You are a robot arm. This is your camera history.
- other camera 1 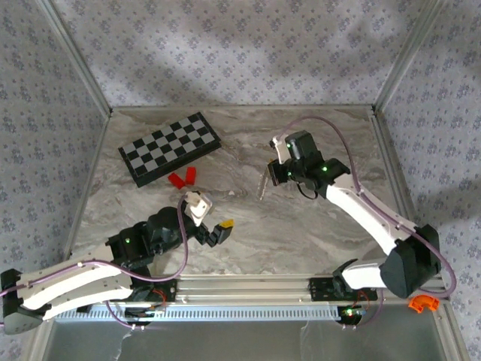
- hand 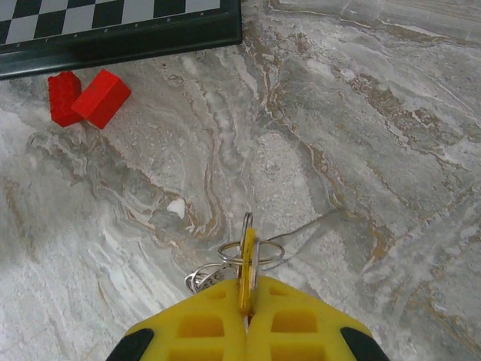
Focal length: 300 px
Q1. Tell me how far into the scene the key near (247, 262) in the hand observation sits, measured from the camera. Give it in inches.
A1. 3.0 inches

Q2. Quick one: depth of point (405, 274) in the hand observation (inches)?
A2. 10.1 inches

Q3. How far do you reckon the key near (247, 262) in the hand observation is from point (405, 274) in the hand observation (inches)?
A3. 9.3 inches

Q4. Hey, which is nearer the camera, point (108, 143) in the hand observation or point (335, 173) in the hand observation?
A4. point (335, 173) in the hand observation

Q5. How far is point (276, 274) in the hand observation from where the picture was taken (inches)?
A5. 10.8 inches

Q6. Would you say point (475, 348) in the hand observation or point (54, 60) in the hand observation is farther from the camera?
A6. point (54, 60) in the hand observation

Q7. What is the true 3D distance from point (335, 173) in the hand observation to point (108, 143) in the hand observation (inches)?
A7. 10.2 inches

